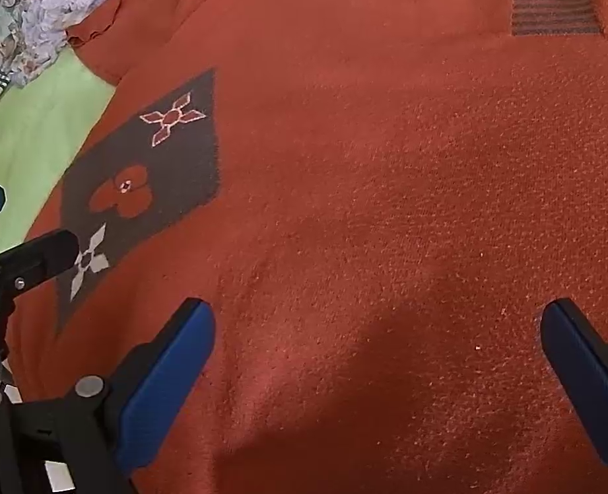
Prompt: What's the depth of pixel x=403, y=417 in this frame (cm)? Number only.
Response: 13.5

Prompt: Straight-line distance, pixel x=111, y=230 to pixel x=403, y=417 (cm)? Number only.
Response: 20.6

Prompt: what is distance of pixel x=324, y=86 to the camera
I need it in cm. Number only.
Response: 24.0

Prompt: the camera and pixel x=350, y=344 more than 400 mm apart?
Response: No

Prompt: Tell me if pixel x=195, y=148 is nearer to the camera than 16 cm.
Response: No

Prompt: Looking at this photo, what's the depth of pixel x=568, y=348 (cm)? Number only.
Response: 8.2

